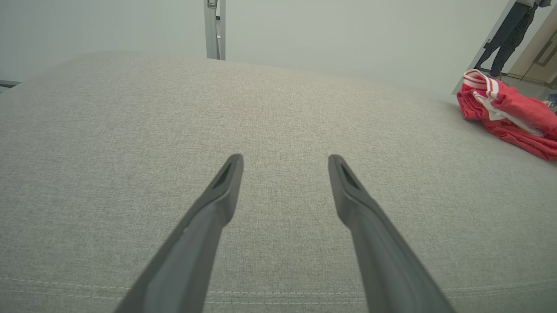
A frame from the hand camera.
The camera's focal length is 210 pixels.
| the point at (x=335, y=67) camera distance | 76.3 cm |
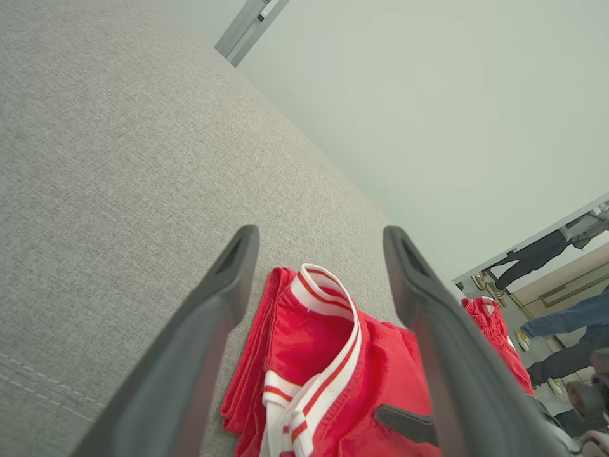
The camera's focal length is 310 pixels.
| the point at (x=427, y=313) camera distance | 7.2 cm |
